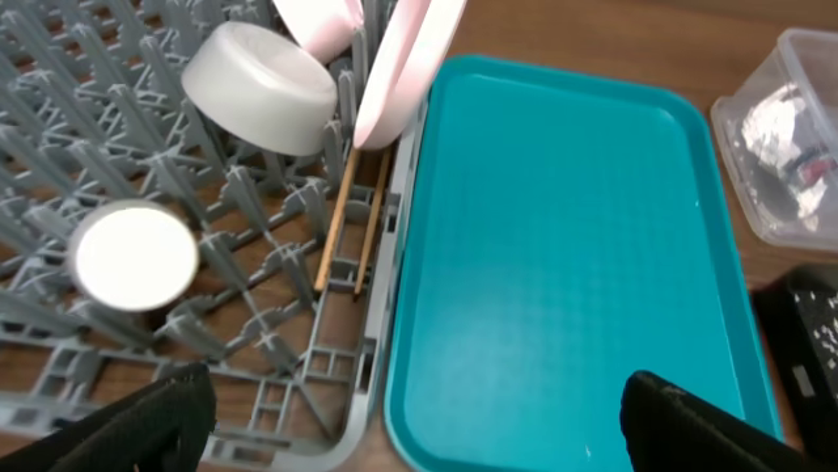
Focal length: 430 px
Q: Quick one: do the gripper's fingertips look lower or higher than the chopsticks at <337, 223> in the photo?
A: lower
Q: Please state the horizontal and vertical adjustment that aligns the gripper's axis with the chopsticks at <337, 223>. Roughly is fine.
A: left by 7 cm; down by 7 cm
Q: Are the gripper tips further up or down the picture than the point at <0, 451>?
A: up
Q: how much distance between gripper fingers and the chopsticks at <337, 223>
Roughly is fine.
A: 26 cm
